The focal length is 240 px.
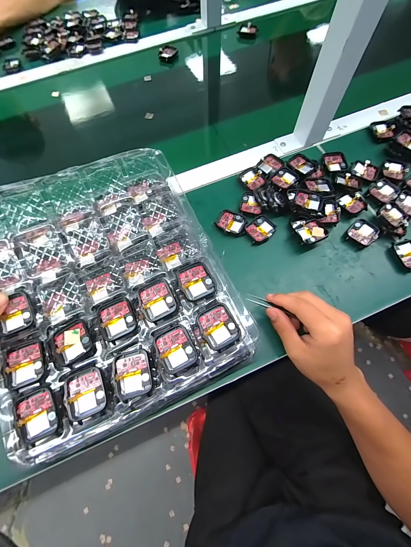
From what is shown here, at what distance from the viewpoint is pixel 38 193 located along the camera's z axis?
0.285m

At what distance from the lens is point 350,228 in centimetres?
35.9

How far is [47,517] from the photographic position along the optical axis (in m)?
0.784

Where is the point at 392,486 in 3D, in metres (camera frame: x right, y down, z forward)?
(0.228, 0.259, 0.288)

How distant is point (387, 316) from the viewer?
764 mm

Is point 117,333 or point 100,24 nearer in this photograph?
point 117,333

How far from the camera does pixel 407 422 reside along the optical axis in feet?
2.963

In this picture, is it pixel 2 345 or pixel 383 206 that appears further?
pixel 383 206

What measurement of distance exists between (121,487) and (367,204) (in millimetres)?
1110

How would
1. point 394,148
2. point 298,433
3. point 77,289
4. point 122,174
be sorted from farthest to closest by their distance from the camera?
point 394,148 → point 298,433 → point 122,174 → point 77,289

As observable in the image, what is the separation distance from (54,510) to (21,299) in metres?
0.979

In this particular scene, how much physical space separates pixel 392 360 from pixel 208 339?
1.113 metres

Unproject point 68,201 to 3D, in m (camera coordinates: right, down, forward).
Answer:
(-0.169, -0.089, 0.293)

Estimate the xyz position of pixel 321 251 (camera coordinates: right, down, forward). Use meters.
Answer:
(0.176, -0.033, 0.360)

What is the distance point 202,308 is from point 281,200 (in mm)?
226

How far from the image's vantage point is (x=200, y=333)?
0.247 metres

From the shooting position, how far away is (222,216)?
14.87 inches

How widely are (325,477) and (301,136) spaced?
1.781ft

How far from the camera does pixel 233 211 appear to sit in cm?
37.9

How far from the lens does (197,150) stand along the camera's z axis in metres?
0.505

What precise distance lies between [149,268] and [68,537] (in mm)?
1065

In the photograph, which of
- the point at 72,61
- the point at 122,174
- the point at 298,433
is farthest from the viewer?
the point at 72,61

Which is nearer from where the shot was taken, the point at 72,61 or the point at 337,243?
the point at 337,243
